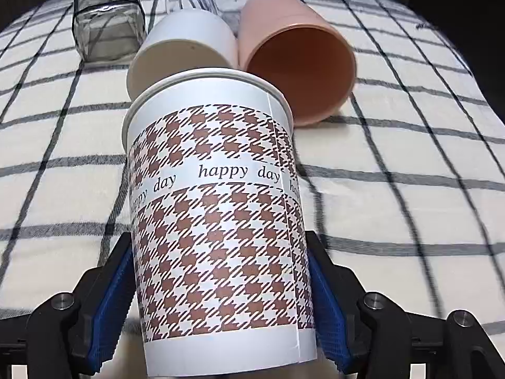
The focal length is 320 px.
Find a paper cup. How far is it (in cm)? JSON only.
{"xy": [214, 192], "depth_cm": 8.6}
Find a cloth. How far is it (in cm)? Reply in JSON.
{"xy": [420, 192], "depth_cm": 17.5}
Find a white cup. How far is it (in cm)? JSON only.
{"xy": [191, 38], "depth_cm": 16.5}
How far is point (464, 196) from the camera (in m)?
0.17
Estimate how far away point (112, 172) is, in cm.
18.9
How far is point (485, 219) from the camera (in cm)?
15.6
